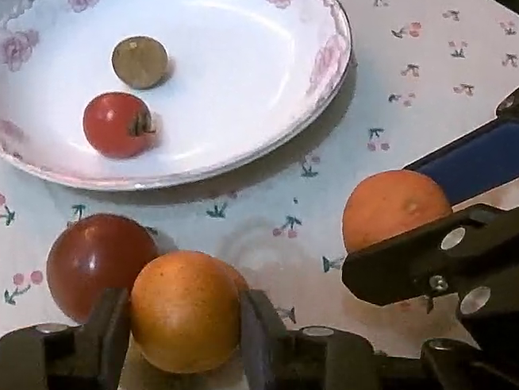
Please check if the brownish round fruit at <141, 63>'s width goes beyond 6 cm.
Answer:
No.
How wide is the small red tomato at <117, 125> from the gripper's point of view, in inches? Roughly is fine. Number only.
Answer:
1
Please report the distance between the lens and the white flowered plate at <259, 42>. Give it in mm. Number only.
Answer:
300
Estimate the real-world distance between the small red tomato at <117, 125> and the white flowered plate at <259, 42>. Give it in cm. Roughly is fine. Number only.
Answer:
10
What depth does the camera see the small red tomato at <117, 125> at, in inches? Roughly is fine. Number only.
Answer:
10
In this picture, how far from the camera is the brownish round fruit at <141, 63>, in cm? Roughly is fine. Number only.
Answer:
28
